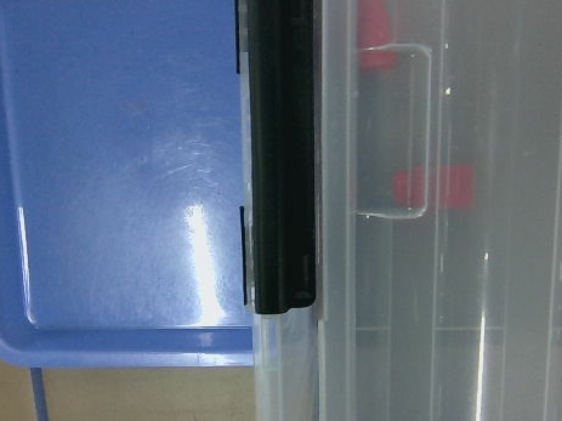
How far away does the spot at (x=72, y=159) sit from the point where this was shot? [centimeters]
46.7
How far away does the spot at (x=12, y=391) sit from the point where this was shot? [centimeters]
49.7
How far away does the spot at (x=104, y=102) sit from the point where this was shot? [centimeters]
46.0
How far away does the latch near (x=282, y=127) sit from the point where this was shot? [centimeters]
28.4
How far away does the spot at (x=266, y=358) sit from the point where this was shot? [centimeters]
30.0
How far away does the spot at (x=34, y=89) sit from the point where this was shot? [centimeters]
46.3
